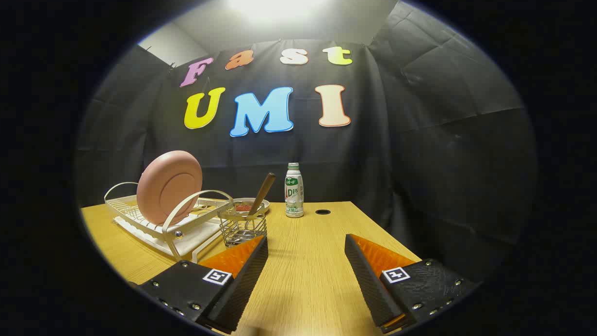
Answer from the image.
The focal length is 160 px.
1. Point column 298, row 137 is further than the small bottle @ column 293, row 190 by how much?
Approximately 26.7 cm
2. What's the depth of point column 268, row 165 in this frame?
Approximately 75.7 cm
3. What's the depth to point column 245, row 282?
Approximately 7.0 cm
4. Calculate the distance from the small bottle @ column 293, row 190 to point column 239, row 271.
Approximately 41.5 cm
